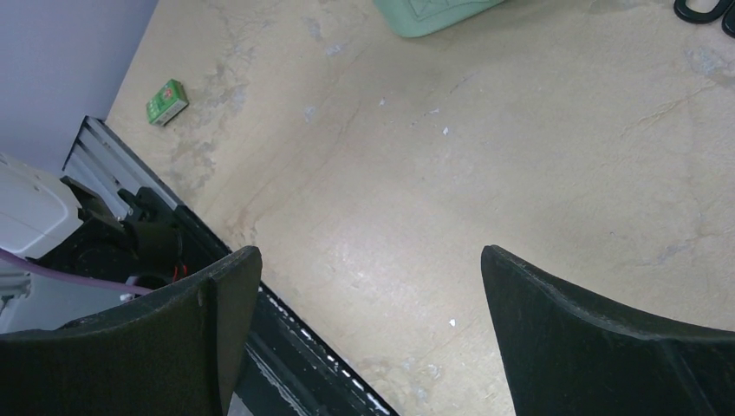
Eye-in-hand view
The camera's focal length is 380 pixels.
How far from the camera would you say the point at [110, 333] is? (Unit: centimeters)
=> 6.6 centimeters
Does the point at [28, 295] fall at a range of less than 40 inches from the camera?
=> Yes
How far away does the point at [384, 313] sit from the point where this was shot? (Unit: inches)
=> 13.6 inches
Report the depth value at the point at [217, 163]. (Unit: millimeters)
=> 453 millimeters
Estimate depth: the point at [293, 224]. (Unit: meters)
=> 0.397 meters
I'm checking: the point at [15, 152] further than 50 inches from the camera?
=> No
